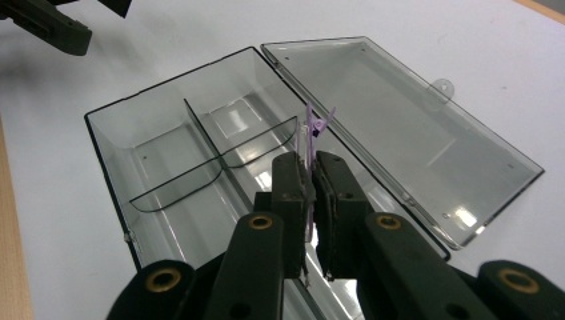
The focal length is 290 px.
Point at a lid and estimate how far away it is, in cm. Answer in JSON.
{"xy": [453, 172], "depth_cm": 20.3}
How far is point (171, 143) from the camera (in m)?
0.22
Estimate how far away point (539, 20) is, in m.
0.30
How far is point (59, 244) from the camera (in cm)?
18.0
